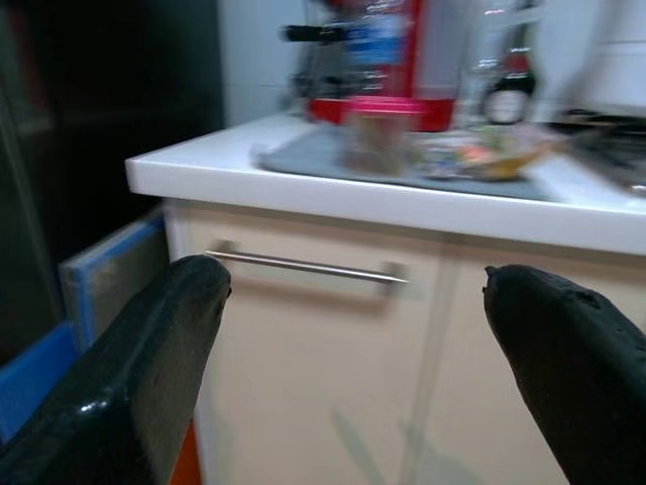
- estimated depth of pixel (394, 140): 379 millimetres.
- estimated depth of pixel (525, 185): 380 millimetres.
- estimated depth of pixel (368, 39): 437 millimetres.
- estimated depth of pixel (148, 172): 434 millimetres.
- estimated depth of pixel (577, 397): 69 millimetres.
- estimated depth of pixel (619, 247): 331 millimetres.
